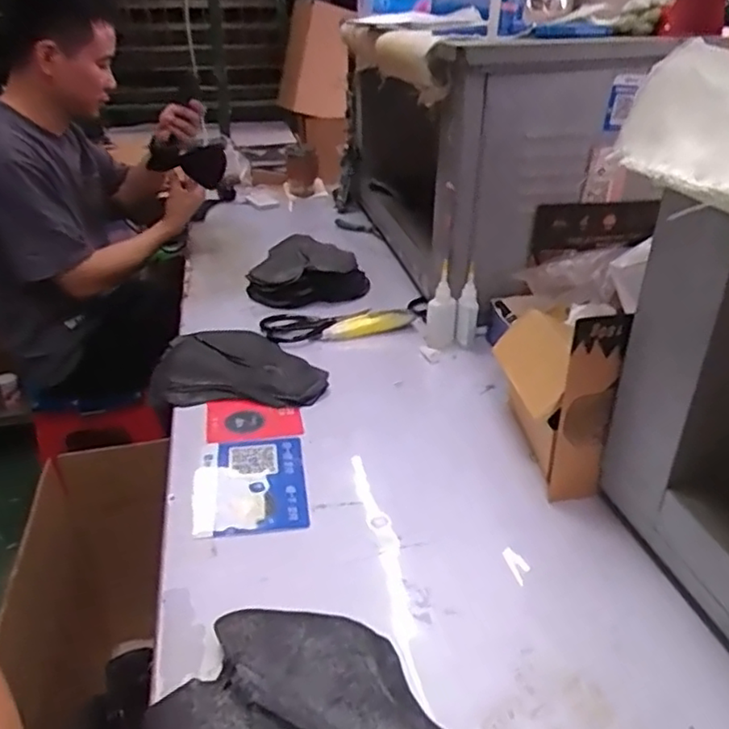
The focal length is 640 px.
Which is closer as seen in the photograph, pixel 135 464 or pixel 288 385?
pixel 288 385

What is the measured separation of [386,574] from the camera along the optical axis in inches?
23.80

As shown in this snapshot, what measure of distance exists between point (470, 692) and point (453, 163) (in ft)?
2.206

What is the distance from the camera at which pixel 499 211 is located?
3.080 feet

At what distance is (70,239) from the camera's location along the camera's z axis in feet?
4.243

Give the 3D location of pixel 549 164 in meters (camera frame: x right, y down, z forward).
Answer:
(0.263, -0.284, 0.904)

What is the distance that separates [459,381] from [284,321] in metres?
0.321

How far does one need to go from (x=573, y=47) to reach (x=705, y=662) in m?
0.776

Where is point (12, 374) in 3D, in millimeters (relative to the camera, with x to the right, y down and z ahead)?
(-1152, 33, 2085)

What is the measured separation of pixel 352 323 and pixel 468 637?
1.902ft

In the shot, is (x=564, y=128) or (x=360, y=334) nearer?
(x=564, y=128)

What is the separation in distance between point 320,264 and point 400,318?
212mm

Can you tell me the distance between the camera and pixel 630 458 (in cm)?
63.7

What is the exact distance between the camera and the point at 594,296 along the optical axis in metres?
0.936

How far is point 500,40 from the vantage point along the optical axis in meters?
0.834

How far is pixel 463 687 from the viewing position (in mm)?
503

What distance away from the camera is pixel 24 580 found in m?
1.245

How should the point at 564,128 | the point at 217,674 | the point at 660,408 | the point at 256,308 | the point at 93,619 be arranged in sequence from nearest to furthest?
the point at 217,674, the point at 660,408, the point at 564,128, the point at 256,308, the point at 93,619

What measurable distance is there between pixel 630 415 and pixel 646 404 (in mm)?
29

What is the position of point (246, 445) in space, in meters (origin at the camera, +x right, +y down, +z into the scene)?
(-0.144, 0.099, 0.776)

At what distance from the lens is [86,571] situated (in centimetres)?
126.4

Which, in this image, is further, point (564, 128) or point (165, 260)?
point (165, 260)

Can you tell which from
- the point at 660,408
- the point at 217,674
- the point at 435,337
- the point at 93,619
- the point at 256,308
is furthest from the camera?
the point at 93,619
